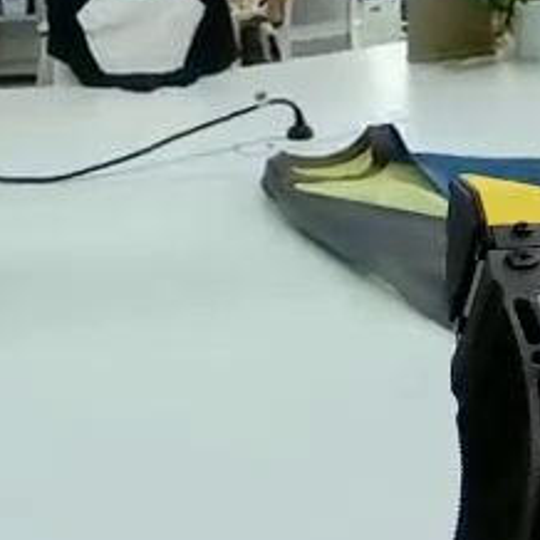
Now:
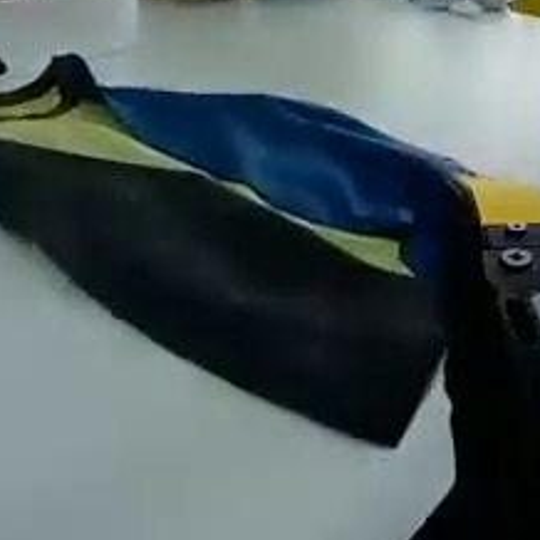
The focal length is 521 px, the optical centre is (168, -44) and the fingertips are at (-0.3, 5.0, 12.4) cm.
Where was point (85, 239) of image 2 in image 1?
[421, 275]
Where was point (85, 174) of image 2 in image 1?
[410, 225]
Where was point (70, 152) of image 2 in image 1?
[396, 207]
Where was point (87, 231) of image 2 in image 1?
[422, 271]
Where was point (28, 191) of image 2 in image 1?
[366, 240]
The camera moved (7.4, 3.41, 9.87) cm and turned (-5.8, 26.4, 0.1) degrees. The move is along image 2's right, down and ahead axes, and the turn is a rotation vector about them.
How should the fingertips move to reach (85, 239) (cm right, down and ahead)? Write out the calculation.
In image 1: (421, 275)
Lens distortion: too large to triangulate
Depth by eye: about 25.4 cm
Right of the camera: about -4.6 cm
Down from the camera: about 15.6 cm
From the fingertips = (right, down, depth) - fingertips = (-4.6, 15.6, 25.4) - (-0.3, 5.0, 12.4) = (-4.3, 10.6, 13.0) cm
Between the fingers? no
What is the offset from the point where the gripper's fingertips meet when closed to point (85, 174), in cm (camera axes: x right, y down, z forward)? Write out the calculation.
In image 1: (410, 225)
Lens distortion: too large to triangulate
Depth by eye: about 32.6 cm
Right of the camera: about -5.6 cm
Down from the camera: about 14.7 cm
From the fingertips = (right, down, depth) - fingertips = (-5.6, 14.7, 32.6) - (-0.3, 5.0, 12.4) = (-5.3, 9.7, 20.2) cm
Between the fingers? no
